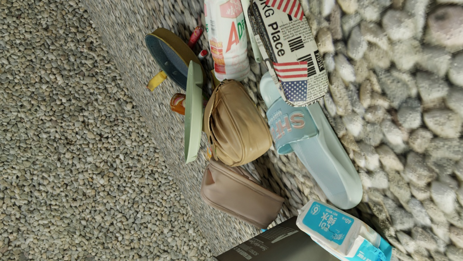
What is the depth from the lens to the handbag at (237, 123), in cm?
63.6
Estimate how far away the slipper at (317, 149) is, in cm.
51.9
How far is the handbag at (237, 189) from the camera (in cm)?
83.6
